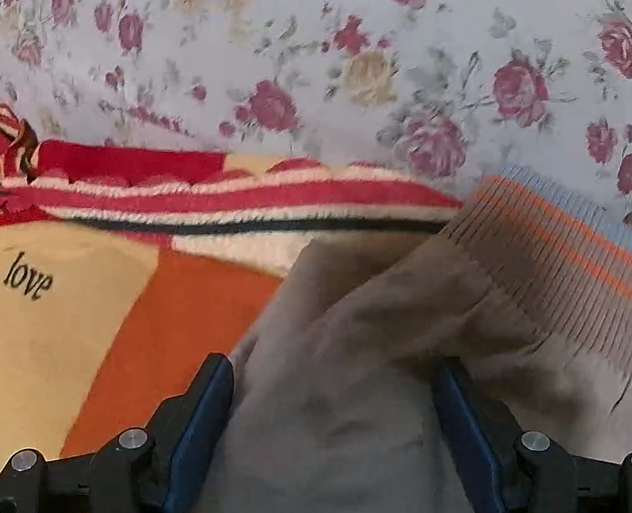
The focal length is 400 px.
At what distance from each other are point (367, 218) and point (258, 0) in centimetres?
11.4

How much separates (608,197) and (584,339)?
0.090m

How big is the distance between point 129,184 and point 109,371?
0.330ft

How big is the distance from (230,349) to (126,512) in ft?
0.324

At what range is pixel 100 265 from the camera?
0.174m

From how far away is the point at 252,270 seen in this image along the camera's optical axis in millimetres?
176

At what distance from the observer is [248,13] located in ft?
0.518

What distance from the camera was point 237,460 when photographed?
9.1 centimetres

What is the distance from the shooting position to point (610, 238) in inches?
4.54

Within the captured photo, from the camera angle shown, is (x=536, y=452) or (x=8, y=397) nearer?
(x=536, y=452)

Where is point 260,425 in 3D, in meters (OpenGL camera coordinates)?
(-0.015, -0.045, -0.098)

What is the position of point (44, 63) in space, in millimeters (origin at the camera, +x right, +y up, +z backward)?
(-181, 129, -194)

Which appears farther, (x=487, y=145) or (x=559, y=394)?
(x=487, y=145)

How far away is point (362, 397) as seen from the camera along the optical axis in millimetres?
101

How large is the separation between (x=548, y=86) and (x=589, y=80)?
0.070 ft

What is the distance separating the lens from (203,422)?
88mm

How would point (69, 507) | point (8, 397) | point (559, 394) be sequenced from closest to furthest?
point (69, 507)
point (559, 394)
point (8, 397)

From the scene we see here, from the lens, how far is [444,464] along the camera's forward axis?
88 mm

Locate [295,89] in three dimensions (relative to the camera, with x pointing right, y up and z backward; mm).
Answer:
(-10, 76, -168)

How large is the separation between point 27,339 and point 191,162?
0.122 metres

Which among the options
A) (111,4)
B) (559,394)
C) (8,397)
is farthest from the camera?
(111,4)

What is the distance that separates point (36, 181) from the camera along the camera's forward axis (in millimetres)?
189

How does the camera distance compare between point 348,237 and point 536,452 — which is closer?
point 536,452
